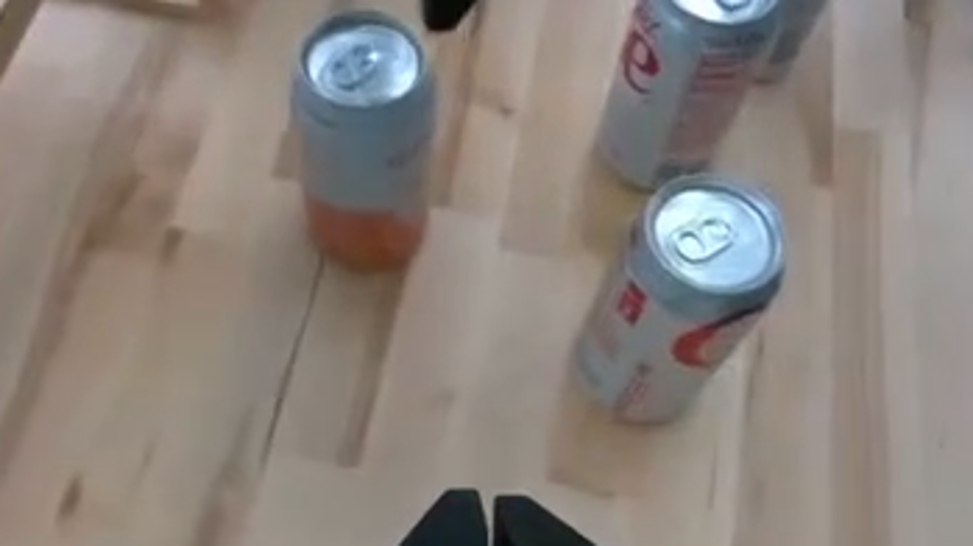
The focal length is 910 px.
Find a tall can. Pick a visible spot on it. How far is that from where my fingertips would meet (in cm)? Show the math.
Where the fingertips would meet: at (490, 531), depth ≈ 11.0 cm
Tall can: at (363, 82), depth ≈ 37.4 cm
Forward = object depth − fingertip depth = 37.4 − 11.0 = 26.4 cm
Right of the fingertips ≈ -2.8 cm
Down from the fingertips ≈ -14.0 cm
Straight-line distance = √(forward² + right² + down²) = √(26.4² + (-2.8)² + (-14.0)²) = 30.0 cm
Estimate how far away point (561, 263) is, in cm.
47.8
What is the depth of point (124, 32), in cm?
54.0
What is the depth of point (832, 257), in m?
0.48
